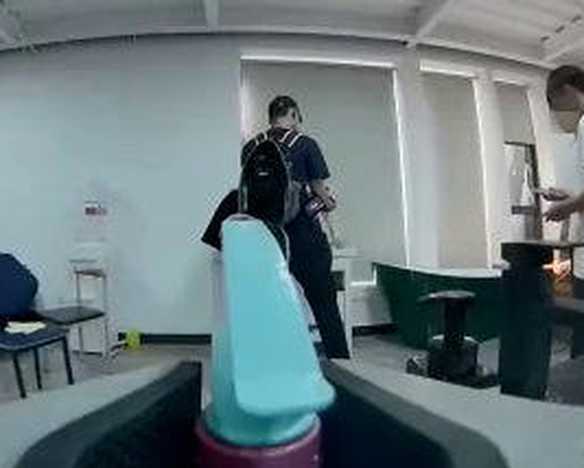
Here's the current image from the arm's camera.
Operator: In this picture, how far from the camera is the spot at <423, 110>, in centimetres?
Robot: 315cm from the camera.
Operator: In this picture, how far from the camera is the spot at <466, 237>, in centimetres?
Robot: 333cm from the camera.
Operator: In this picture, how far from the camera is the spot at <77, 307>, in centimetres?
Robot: 200cm from the camera.
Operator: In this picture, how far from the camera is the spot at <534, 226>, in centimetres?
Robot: 360cm from the camera.
